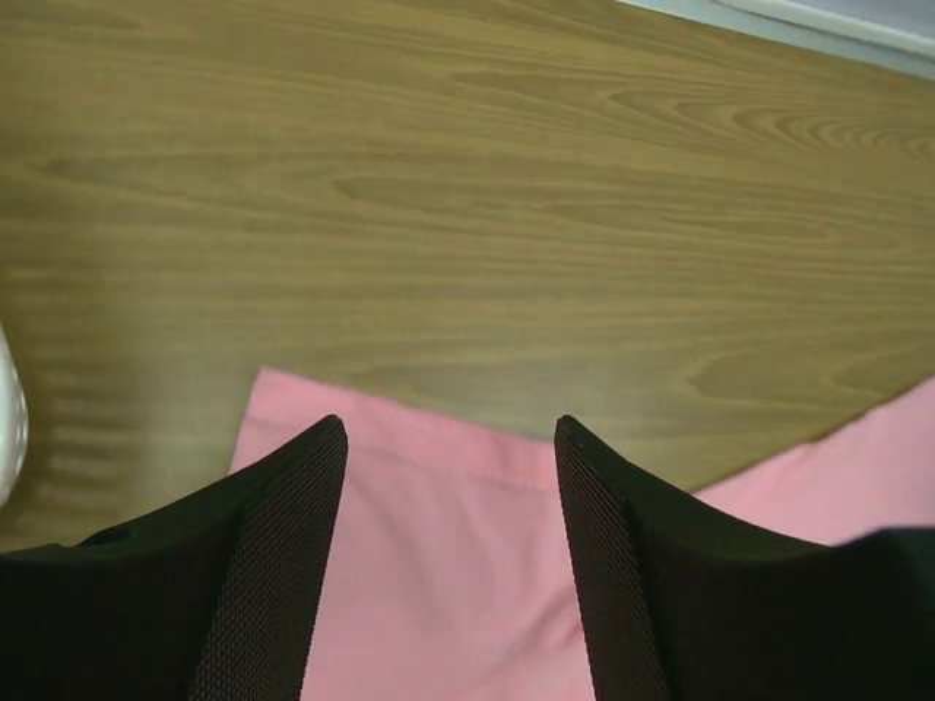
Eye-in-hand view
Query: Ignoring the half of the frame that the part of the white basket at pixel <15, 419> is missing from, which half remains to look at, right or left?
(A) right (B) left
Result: B
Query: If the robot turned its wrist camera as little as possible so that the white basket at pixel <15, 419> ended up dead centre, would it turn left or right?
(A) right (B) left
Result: B
